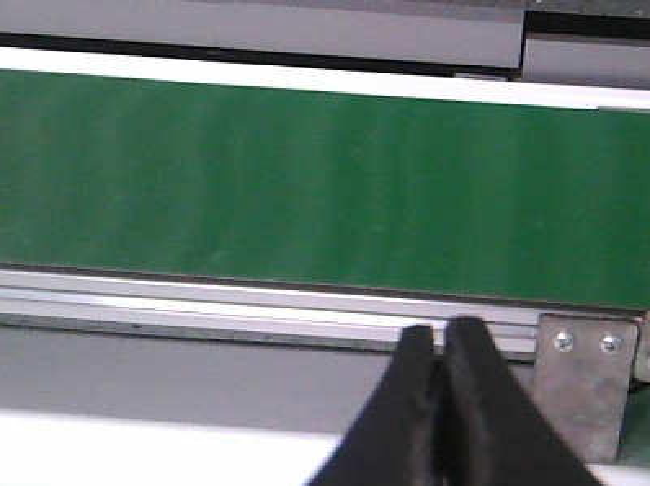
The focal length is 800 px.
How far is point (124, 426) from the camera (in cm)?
30.8
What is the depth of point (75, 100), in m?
0.380
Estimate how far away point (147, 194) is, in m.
0.316
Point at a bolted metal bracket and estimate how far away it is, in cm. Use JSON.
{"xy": [585, 353], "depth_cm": 27.5}
